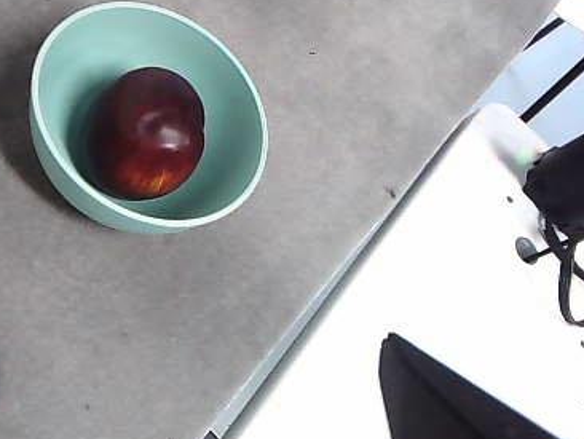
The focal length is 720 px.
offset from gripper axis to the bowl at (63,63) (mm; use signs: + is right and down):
-65, -1
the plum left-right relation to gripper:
left
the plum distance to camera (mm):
339
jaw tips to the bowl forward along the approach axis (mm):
254
